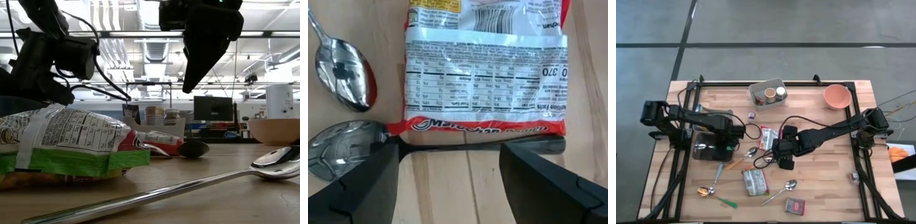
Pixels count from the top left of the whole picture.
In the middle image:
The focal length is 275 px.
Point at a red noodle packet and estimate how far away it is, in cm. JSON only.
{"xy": [485, 56], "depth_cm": 18.8}
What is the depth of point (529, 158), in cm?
9.5
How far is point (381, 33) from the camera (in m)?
0.205
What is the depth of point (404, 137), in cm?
20.4
